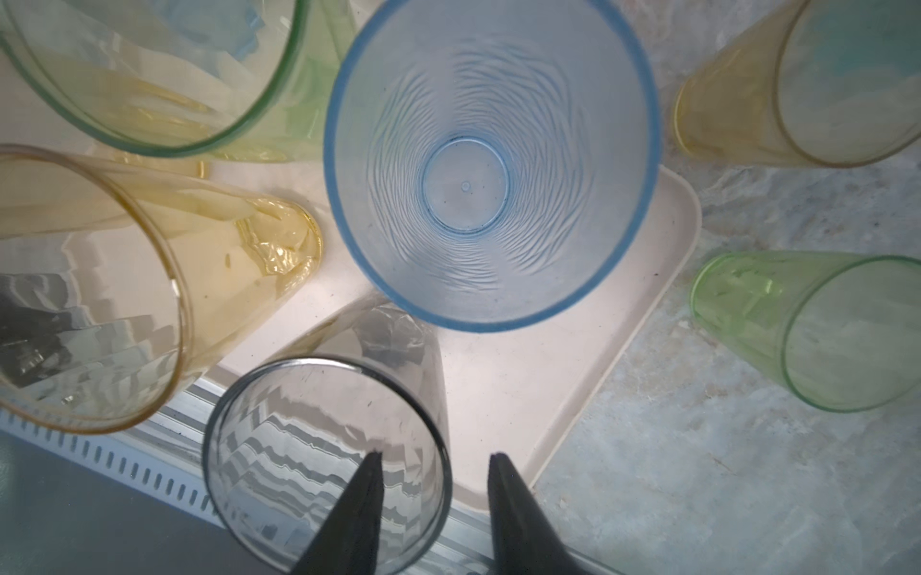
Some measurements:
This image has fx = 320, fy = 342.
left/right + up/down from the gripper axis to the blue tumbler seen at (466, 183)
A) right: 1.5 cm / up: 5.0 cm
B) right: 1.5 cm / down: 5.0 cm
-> A)
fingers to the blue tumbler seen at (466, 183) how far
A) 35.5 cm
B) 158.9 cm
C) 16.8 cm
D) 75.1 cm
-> C)
